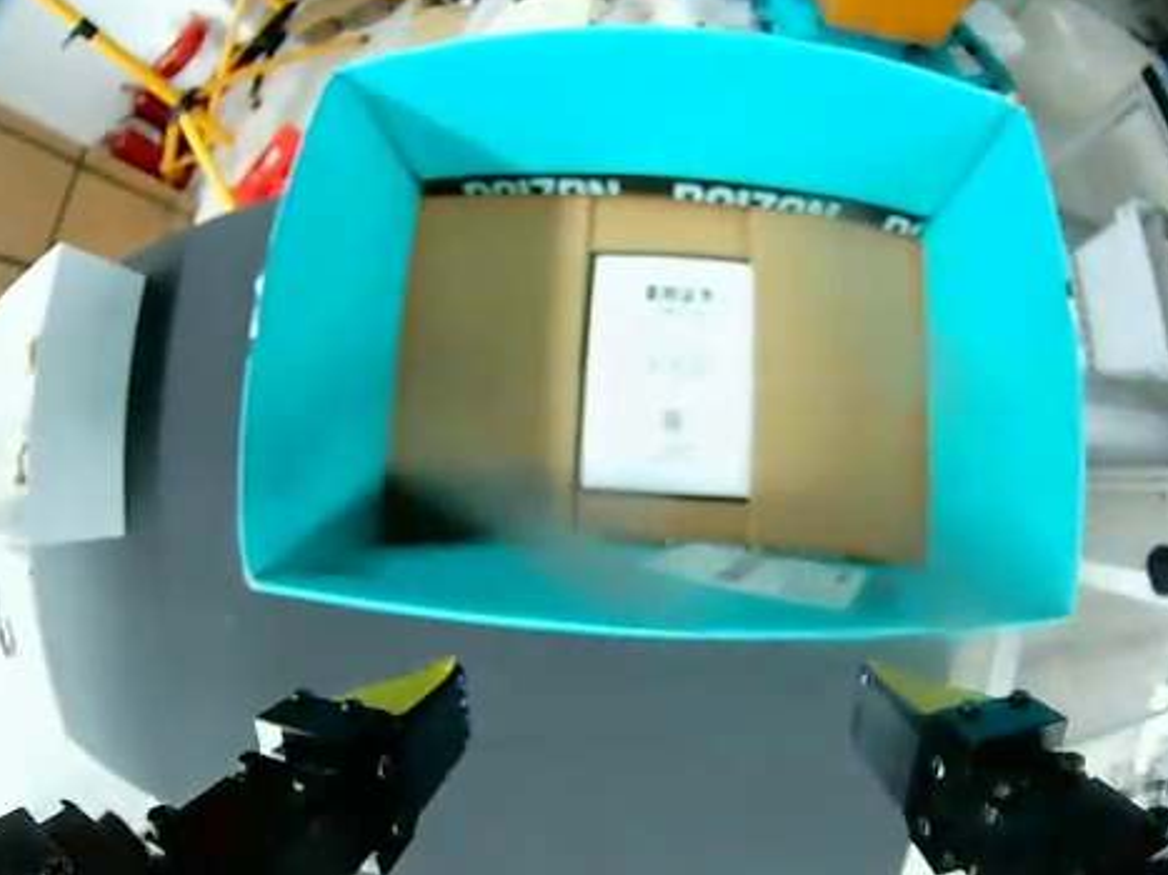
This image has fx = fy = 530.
What's the minimum gripper opening that fits around the white label? No need to be exact.

The white label measures 11 centimetres across.

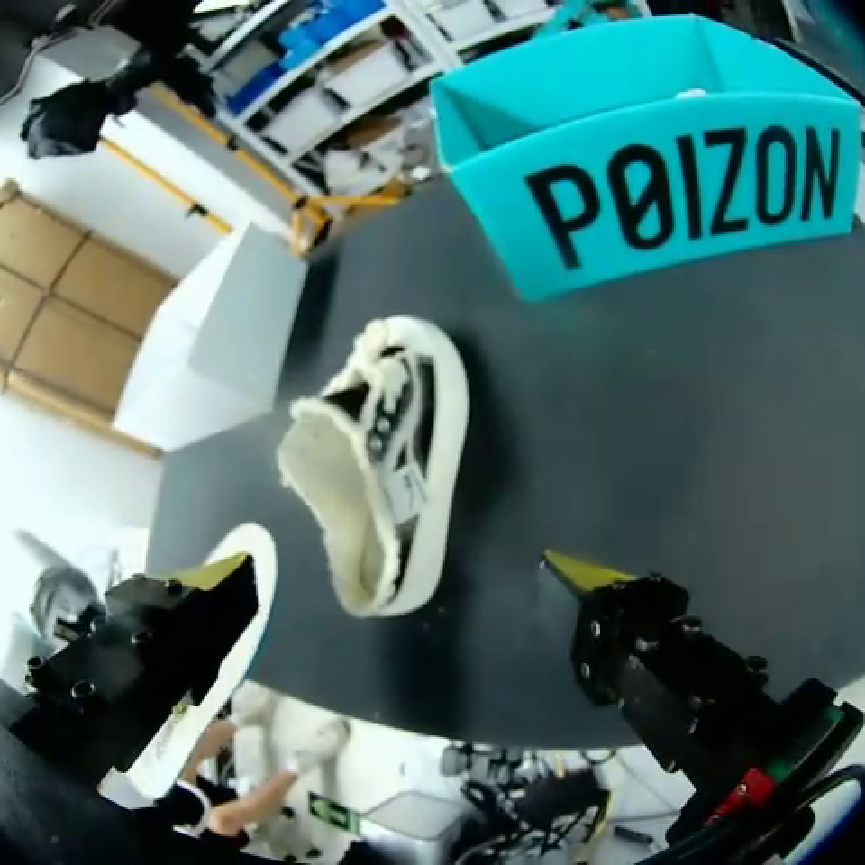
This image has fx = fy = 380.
What's the minimum gripper opening that fits around the shoe? No need to be exact.

The shoe measures 14 centimetres across.

